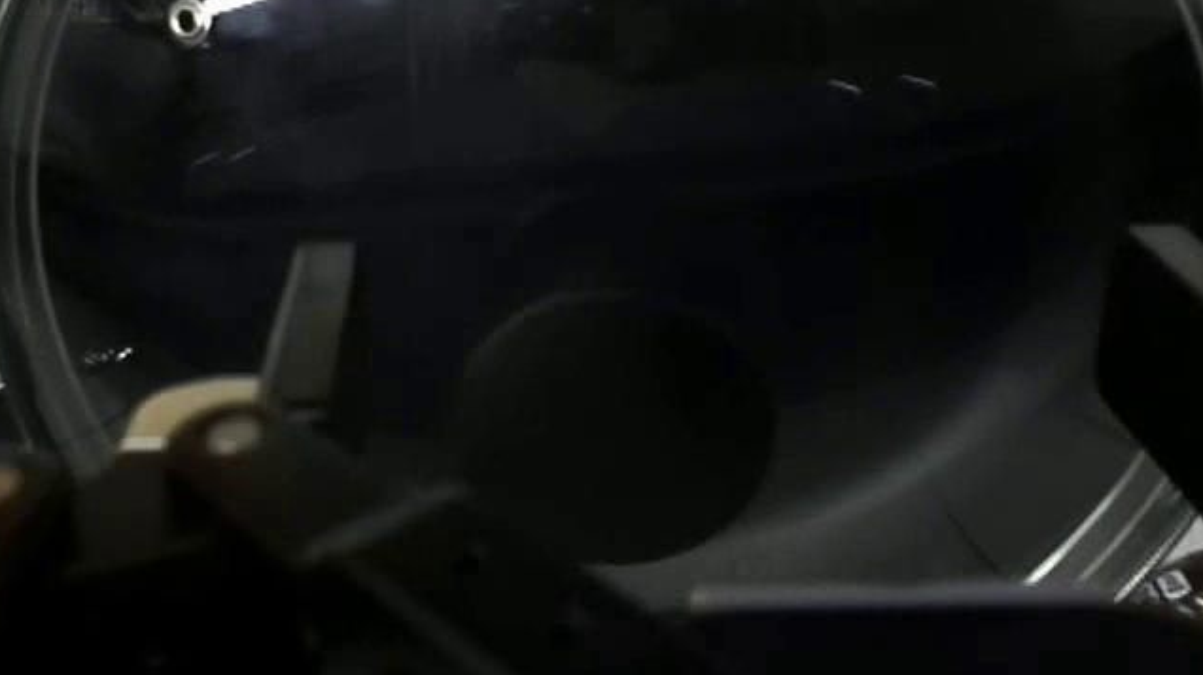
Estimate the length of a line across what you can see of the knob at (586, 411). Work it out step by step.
Physical size ~ 5.6 cm
Endpoints: (476, 347), (747, 506)
Apparent size = sqrt((747 - 476)**2 + (506 - 347)**2) = 314 px
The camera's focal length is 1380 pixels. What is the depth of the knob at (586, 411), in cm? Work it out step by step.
Depth = focal length * physical size / apparent size = 1380 * 5.6 / 314 = 24.6 cm
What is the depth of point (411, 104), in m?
0.350
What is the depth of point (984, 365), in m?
0.357
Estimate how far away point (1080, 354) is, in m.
0.343
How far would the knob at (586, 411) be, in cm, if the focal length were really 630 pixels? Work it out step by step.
Depth = focal length * physical size / apparent size = 630 * 5.6 / 314 = 11.2 cm
